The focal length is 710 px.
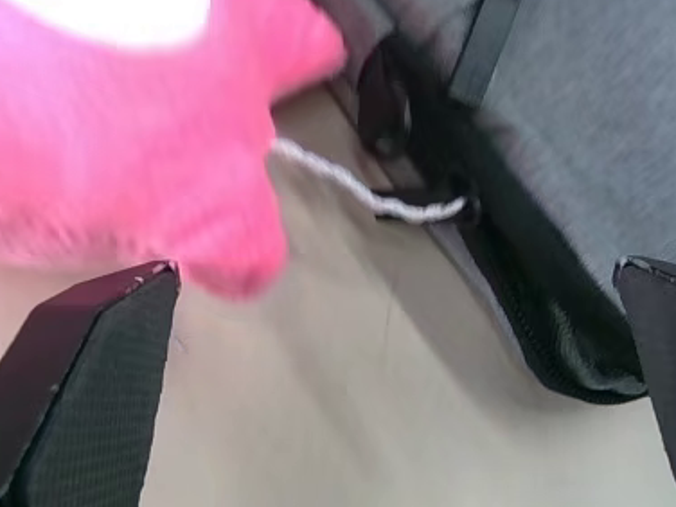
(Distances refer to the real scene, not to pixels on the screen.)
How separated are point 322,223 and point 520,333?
0.190 feet

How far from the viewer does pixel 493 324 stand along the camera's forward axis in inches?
7.35

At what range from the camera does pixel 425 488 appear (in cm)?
16.5

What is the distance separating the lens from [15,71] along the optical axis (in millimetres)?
107

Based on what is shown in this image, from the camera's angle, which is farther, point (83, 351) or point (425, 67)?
point (425, 67)

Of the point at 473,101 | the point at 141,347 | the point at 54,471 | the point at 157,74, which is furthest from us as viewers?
the point at 473,101

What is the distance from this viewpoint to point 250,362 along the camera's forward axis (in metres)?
0.161

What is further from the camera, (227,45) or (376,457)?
(376,457)

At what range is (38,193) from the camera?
0.351 ft

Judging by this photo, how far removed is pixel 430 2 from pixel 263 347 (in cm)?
8.7

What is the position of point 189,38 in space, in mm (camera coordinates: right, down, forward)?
(-26, -37, 122)

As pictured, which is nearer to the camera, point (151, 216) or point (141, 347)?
point (141, 347)

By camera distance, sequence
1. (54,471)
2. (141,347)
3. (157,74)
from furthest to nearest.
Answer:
(157,74) → (141,347) → (54,471)

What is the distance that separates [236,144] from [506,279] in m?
0.065

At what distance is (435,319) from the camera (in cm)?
18.2

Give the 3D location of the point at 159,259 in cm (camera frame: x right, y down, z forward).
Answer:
(-3.1, 0.1, 12.1)

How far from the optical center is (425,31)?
0.154 meters

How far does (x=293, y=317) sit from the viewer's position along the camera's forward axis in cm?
16.9

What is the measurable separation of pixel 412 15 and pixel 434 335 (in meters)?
0.078

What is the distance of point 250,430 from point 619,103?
0.109 metres

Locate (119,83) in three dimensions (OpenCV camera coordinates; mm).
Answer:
(-36, -27, 113)

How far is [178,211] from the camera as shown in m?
0.119

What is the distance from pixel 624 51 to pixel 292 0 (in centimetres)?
7.7
